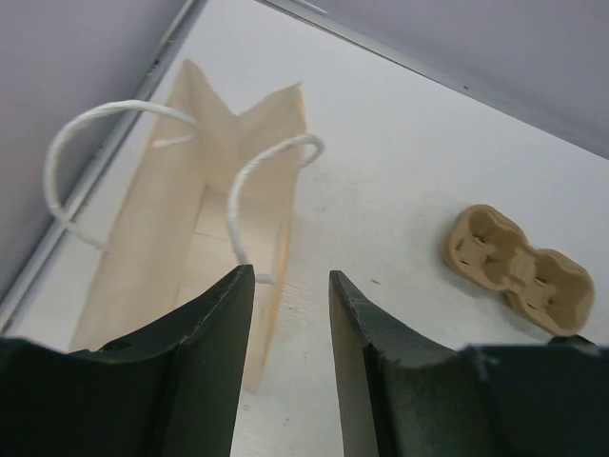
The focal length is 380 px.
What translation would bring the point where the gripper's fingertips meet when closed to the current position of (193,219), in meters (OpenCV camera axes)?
(-0.136, -0.034, 0.336)

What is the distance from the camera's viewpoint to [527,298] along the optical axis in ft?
1.74

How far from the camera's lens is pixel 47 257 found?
471 mm

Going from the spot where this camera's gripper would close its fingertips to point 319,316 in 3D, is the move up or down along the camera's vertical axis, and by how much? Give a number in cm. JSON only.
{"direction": "down", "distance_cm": 9.3}

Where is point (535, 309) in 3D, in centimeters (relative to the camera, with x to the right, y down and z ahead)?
(30.6, 10.1, 48.7)

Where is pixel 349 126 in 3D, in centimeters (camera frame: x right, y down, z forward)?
(7.2, -16.2, 57.0)

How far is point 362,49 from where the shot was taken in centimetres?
60.9

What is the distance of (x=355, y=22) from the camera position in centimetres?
61.8

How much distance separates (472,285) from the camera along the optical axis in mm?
539

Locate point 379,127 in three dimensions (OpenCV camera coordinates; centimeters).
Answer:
(11.9, -16.3, 57.8)

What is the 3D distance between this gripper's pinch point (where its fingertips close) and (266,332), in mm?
350

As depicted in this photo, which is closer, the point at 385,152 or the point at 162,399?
the point at 162,399

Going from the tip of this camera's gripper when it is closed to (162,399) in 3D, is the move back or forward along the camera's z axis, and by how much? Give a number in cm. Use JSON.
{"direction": "back", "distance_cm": 9.1}

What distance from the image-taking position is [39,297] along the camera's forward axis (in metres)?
0.45

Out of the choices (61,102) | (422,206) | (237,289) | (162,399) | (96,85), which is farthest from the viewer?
(422,206)

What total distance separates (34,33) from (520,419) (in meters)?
0.48

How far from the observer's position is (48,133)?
43.1cm

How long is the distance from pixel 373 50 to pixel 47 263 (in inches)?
22.66

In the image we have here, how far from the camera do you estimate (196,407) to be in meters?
0.07

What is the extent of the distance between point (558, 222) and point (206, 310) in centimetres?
65.3

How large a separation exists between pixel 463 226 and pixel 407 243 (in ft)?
0.26

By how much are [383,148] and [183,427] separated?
547 mm

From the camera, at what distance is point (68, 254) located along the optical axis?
0.47 meters

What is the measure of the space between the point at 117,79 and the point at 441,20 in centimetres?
48.0

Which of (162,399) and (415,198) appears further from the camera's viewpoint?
(415,198)

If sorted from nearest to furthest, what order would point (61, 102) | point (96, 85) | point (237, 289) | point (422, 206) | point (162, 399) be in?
point (162, 399) < point (237, 289) < point (61, 102) < point (96, 85) < point (422, 206)
